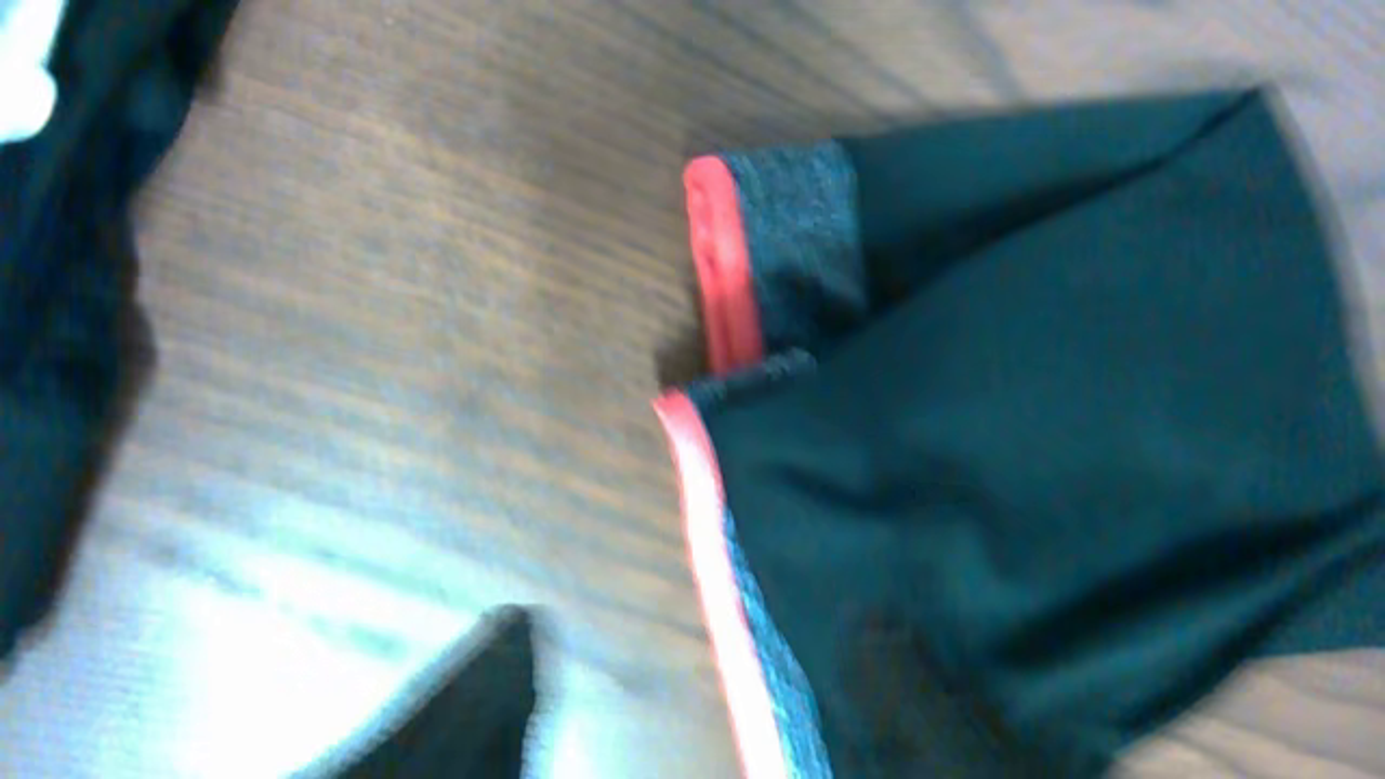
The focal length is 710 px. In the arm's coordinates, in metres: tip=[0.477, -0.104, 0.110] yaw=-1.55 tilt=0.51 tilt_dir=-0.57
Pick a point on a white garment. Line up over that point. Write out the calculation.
White garment: at (22, 120)
Going straight down, the gripper lands at: (575, 488)
Error right in the picture ≈ -0.108 m
Error up in the picture ≈ 0.081 m
Picture right, in the arm's axes = (cos(yaw), sin(yaw)) = (cos(-1.55), sin(-1.55)) = (0.021, -1.000)
Picture up, in the arm's axes = (-sin(yaw), cos(yaw)) = (1.000, 0.021)
Move = error right × picture right + error up × picture up = -0.108 × (0.021, -1.000) + 0.081 × (1.000, 0.021) = (0.079, 0.110) m
Target = tip + move = (0.477, -0.104) + (0.079, 0.110) = (0.556, 0.006) m
Distance to move = √(0.079² + 0.110²) = 0.135 m
Lined up to begin with (within 0.02 m)? 0.135 ≥ 0.02, so no
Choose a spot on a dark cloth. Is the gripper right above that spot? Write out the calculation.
Dark cloth: at (1046, 442)
Going straight down, the gripper lands at: (575, 488)
Error right in the picture ≈ 0.162 m
Error up in the picture ≈ 0.012 m
Picture right, in the arm's axes = (cos(yaw), sin(yaw)) = (cos(-1.55), sin(-1.55)) = (0.021, -1.000)
Picture up, in the arm's axes = (-sin(yaw), cos(yaw)) = (1.000, 0.021)
Move = error right × picture right + error up × picture up = 0.162 × (0.021, -1.000) + 0.012 × (1.000, 0.021) = (0.015, -0.162) m
Target = tip + move = (0.477, -0.104) + (0.015, -0.162) = (0.492, -0.266) m
Distance to move = √(0.015² + (-0.162)²) = 0.163 m
Lined up (within 0.02 m)? 0.163 ≥ 0.02, so no
